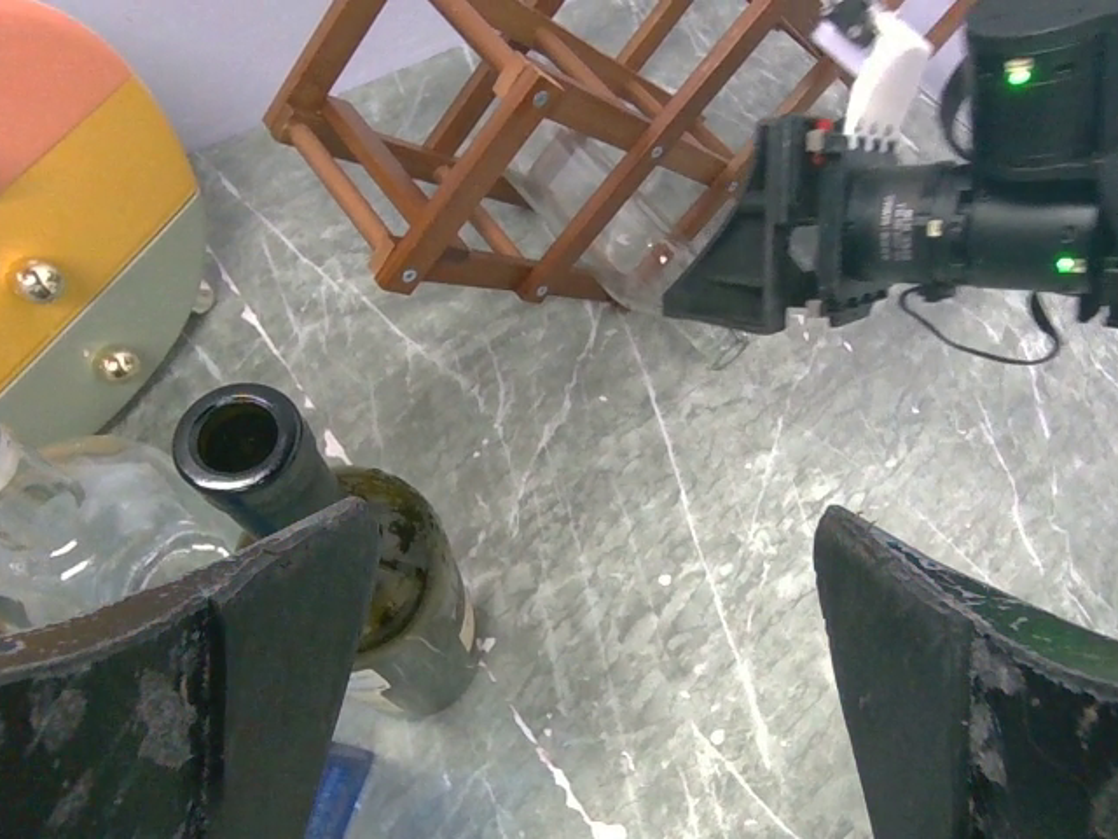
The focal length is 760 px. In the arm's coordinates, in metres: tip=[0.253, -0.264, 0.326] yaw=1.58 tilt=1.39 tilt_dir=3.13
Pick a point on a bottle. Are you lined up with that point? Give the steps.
Bottle: pixel (248, 458)
Spot straight below the gripper: (553, 721)
Error right in the picture: about -0.082 m
Error up in the picture: about 0.023 m
Picture right, in the arm's axes = (cos(yaw), sin(yaw)) = (cos(1.58), sin(1.58)) = (-0.009, 1.000)
Picture up, in the arm's axes = (-sin(yaw), cos(yaw)) = (-1.000, -0.009)
Move = error right * picture right + error up * picture up = -0.082 * (-0.009, 1.000) + 0.023 * (-1.000, -0.009) = (-0.022, -0.082) m
Goal = tip + move = (0.253, -0.264) + (-0.022, -0.082) = (0.231, -0.346) m
Distance to move = sqrt((-0.022)^2 + (-0.082)^2) = 0.085 m
Lined up (within 0.02 m)? 0.085 >= 0.02, so no
